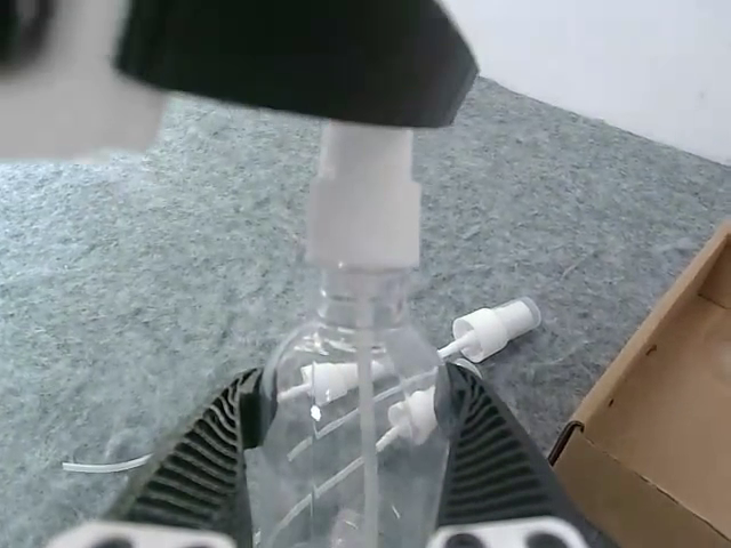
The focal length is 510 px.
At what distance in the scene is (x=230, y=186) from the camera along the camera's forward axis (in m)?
0.319

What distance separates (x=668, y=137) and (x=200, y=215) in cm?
32.4

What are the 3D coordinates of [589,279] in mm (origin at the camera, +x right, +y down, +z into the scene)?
(116, 2, 280)

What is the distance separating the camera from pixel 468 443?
3.90 inches

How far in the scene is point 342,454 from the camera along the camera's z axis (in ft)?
0.382

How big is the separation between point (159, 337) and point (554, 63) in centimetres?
33.4

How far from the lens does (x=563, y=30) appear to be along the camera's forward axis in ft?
1.224

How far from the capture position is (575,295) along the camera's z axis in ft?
0.895

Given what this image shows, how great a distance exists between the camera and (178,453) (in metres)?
0.094

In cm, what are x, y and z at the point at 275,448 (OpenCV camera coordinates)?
(-2.3, 3.9, 11.7)

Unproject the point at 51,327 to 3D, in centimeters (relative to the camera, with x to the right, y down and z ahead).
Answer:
(-16.1, 2.6, 25.8)

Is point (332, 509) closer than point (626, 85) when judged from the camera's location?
Yes

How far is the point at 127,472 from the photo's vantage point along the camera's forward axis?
0.695ft

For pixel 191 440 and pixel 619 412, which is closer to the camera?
pixel 191 440

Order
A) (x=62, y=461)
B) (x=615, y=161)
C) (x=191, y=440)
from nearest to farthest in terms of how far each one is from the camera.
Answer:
(x=191, y=440), (x=62, y=461), (x=615, y=161)

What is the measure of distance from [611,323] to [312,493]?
0.202 meters

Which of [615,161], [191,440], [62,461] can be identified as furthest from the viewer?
[615,161]

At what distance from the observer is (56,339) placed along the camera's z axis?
0.253 meters

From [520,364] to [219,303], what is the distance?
0.498 ft

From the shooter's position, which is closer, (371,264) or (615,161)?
(371,264)

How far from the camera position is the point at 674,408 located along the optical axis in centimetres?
24.2

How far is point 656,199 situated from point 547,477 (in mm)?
290

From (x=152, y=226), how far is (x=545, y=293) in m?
0.223
